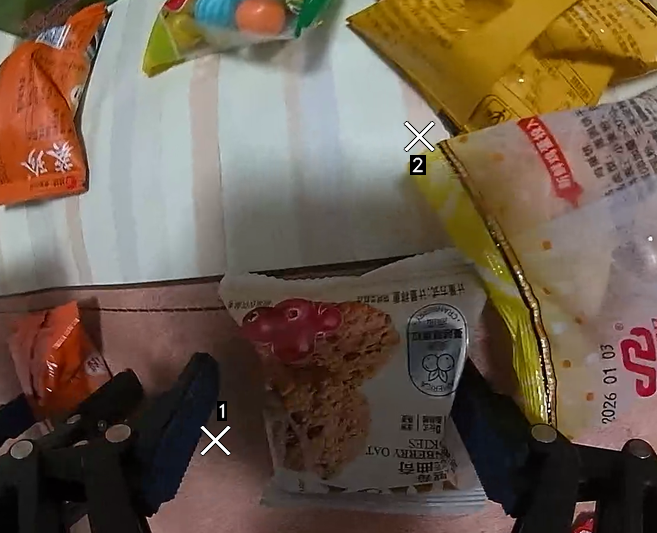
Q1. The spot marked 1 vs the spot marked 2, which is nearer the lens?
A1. The spot marked 2.

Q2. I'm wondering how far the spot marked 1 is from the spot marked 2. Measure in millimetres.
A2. 144 mm.

